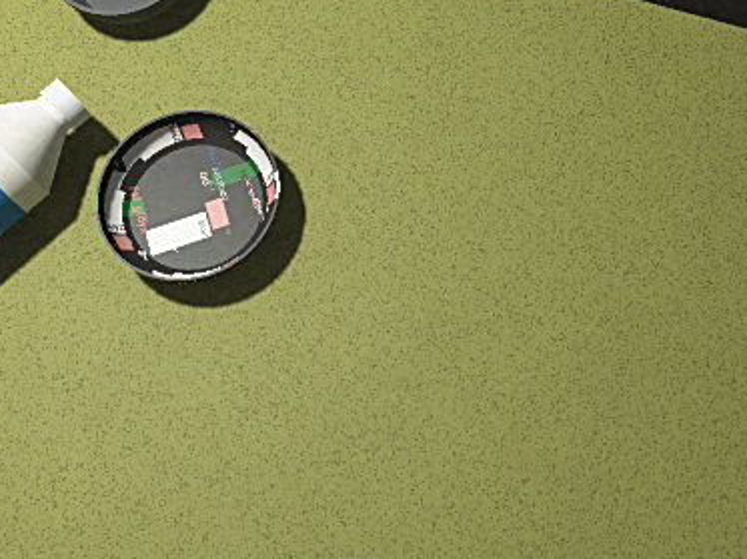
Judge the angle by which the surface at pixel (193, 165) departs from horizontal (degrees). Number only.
0
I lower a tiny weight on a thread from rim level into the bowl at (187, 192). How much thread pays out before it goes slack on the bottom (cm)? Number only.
2.3
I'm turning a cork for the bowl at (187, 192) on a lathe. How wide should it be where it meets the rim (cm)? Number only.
10.7
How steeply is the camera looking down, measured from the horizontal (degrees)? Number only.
73
